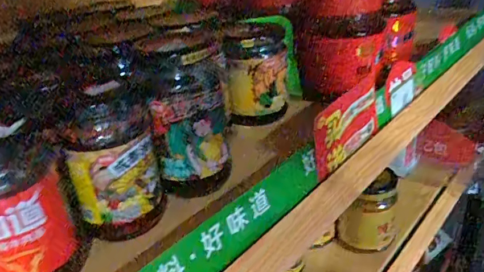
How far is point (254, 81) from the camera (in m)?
0.398
